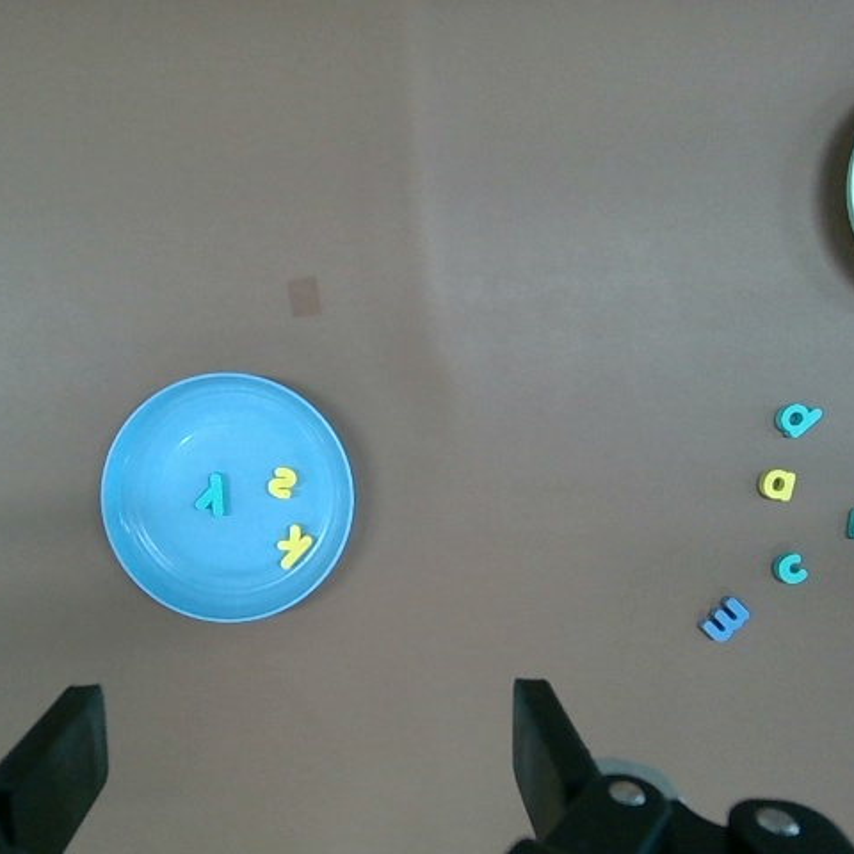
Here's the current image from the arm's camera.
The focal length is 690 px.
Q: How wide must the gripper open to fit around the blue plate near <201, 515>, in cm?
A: 19.7 centimeters
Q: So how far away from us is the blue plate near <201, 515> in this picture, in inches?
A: 22.0 inches
